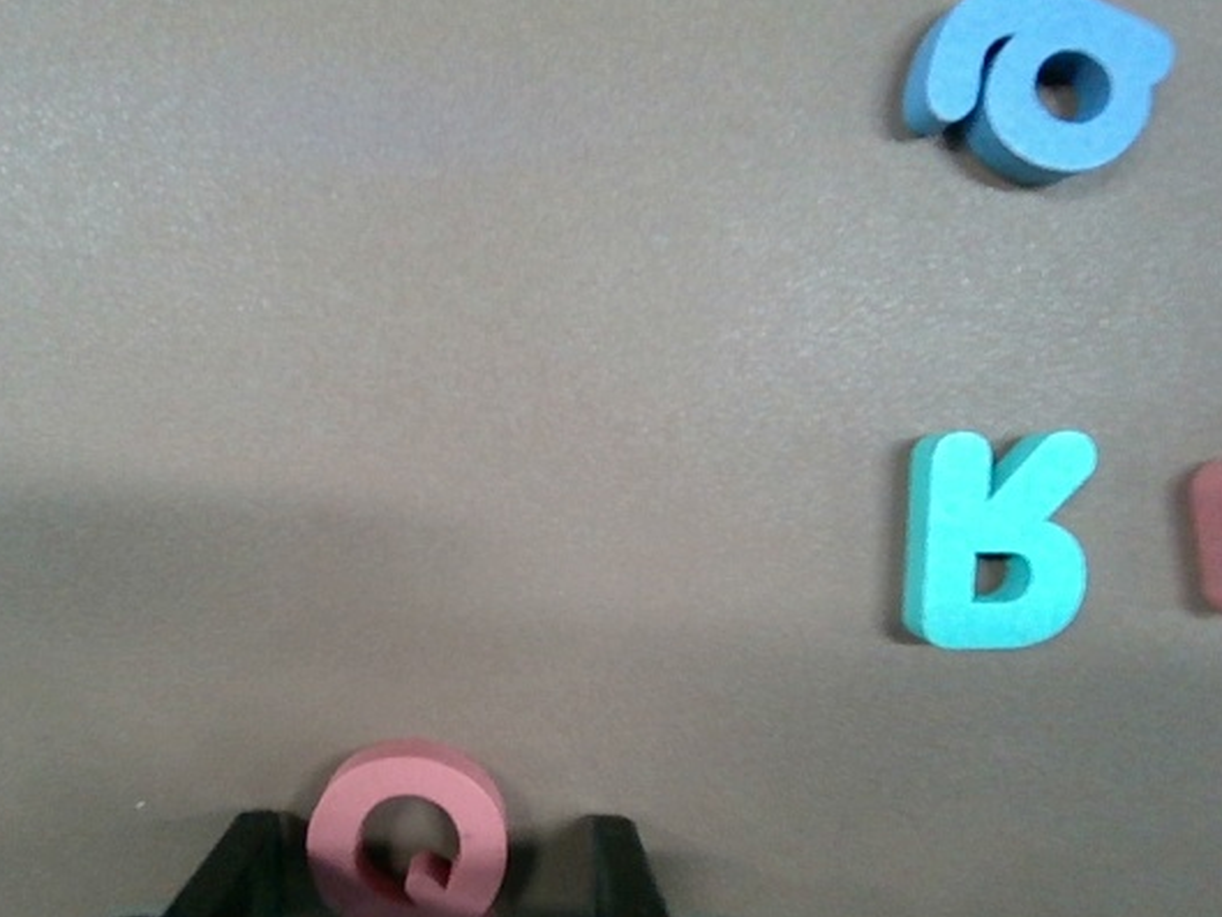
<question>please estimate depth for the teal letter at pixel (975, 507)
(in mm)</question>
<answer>137mm</answer>
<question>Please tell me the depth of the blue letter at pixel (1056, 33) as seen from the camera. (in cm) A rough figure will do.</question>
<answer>13cm</answer>
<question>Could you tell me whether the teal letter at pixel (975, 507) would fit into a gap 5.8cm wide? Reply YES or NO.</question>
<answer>YES</answer>
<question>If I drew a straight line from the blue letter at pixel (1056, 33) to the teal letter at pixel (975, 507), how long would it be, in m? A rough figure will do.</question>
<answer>0.07m</answer>
